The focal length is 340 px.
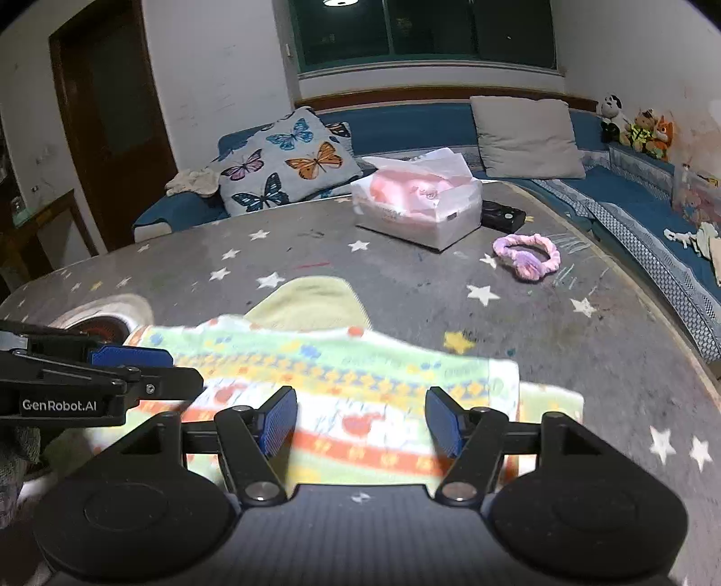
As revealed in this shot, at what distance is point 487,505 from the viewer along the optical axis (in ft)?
0.171

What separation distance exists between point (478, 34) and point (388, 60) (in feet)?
2.476

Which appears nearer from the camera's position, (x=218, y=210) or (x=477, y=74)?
(x=218, y=210)

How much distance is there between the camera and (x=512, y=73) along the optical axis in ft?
5.897

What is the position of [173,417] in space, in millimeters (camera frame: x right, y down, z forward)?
(-52, 29, 80)

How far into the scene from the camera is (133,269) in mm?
406

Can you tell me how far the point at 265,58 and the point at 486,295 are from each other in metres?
1.872

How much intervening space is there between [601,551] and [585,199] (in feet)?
5.164

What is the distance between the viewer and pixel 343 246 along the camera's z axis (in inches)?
13.73

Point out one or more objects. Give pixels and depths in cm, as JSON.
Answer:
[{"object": "tissue box", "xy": [417, 211], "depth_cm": 30.5}]

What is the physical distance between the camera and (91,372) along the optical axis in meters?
0.108

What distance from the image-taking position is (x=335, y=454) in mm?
144

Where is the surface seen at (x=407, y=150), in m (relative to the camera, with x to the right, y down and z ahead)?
(0.245, -0.836, 1.580)

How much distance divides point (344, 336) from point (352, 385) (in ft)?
0.121

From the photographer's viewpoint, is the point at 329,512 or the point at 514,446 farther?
the point at 514,446

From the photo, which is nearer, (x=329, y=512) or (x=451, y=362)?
(x=329, y=512)

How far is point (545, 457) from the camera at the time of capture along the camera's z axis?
6.2 centimetres

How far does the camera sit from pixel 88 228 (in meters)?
1.855
